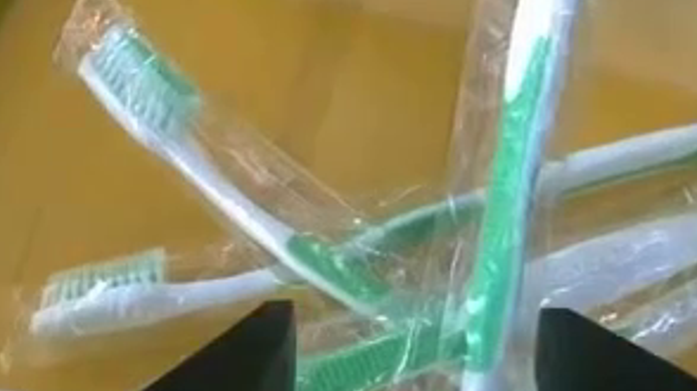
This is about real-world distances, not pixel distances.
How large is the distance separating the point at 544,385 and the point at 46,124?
0.474 ft

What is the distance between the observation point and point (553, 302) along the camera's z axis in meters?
0.15

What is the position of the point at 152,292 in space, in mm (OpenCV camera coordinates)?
(-43, 22, 169)

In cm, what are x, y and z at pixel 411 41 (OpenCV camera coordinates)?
(1.7, -4.1, 20.8)

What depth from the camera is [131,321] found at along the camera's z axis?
169 mm

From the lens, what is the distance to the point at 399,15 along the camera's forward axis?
0.690 ft

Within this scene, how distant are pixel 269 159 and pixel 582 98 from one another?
0.278 feet

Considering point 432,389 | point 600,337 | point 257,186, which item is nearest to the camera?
point 600,337

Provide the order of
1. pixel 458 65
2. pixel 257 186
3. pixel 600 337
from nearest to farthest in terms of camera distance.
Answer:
1. pixel 600 337
2. pixel 257 186
3. pixel 458 65

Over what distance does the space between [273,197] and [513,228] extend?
63 millimetres

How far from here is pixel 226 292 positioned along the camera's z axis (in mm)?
170

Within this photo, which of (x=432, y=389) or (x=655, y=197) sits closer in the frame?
(x=432, y=389)

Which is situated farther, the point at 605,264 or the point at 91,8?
the point at 91,8

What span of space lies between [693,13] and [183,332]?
142 mm

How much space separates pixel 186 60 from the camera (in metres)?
0.20

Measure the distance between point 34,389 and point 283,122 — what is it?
0.283 feet

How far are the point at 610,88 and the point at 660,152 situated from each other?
0.094 feet

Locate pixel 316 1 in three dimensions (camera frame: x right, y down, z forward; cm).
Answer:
(-0.9, -5.3, 21.2)

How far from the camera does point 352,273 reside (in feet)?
0.53

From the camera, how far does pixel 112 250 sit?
0.596ft

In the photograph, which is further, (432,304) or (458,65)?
(458,65)

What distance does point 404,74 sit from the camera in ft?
0.67

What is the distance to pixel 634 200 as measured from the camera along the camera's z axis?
0.601 feet
